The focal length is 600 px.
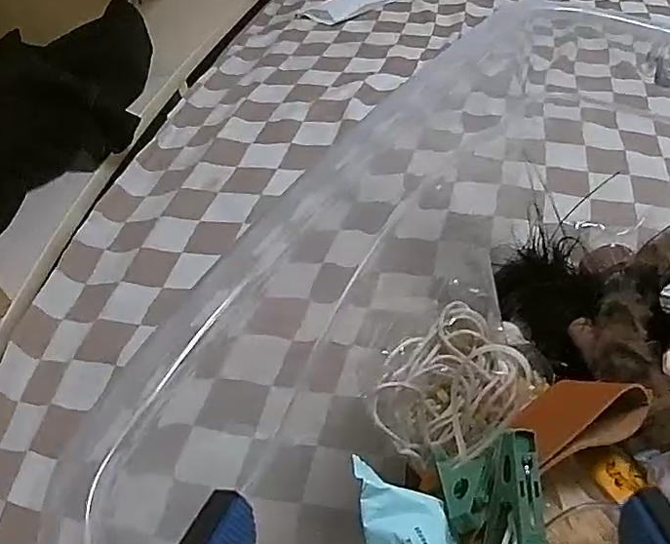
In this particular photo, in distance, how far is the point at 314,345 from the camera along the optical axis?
19.8 cm

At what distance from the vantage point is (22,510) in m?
0.329

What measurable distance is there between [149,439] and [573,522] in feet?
0.541

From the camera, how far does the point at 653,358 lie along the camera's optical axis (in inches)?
10.04

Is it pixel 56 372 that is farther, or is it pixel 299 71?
pixel 299 71

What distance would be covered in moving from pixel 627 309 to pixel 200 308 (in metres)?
0.218

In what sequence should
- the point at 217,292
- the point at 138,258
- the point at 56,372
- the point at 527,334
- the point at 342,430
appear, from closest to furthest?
the point at 217,292 → the point at 342,430 → the point at 527,334 → the point at 56,372 → the point at 138,258

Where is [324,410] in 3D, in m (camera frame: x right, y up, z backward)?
(-0.004, -0.049, -0.210)

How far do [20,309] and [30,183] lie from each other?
0.159 metres

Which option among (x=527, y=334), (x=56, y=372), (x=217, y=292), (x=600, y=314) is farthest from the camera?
(x=56, y=372)

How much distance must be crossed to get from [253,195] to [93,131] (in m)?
0.176

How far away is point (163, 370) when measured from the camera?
0.468 feet

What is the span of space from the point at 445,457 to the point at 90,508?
0.154 meters

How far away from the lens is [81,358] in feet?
1.342

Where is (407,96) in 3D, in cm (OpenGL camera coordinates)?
(2.7, 7.2, -23.5)

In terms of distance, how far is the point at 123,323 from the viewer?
1.399 feet

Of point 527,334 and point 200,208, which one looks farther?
point 200,208

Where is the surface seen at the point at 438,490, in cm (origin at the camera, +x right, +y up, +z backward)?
(4.1, -8.8, -22.8)

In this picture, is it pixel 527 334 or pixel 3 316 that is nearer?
pixel 527 334

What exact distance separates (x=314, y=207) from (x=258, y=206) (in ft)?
1.063

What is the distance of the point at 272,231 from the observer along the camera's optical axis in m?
0.179

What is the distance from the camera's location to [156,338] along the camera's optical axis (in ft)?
0.493

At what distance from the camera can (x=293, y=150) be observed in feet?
1.815
